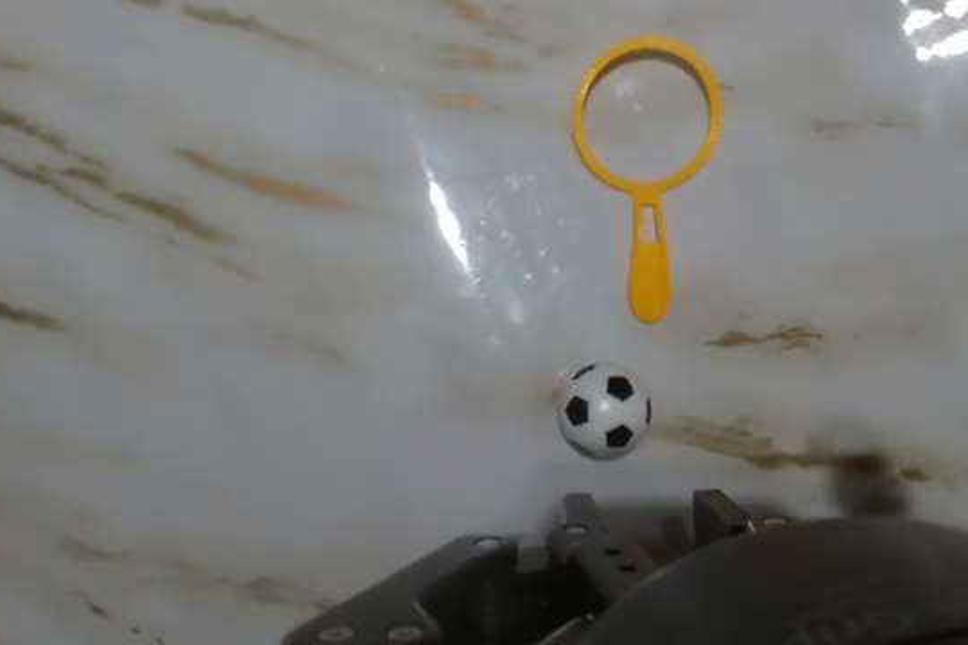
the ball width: 3.6cm.
